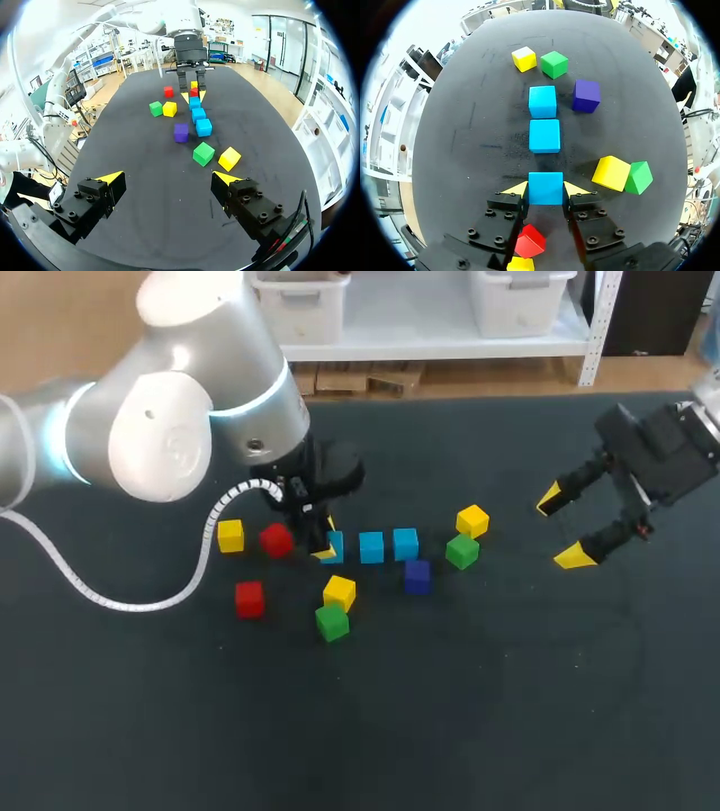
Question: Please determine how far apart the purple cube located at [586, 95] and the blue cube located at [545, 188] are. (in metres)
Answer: 0.109

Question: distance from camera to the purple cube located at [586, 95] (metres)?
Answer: 0.126

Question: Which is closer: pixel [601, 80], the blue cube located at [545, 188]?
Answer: blue cube located at [545, 188]

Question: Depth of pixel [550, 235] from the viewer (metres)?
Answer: 0.112

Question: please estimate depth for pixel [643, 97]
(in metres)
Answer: 0.158

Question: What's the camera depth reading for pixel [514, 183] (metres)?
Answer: 0.133

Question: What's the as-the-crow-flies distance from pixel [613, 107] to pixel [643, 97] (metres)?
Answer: 0.088

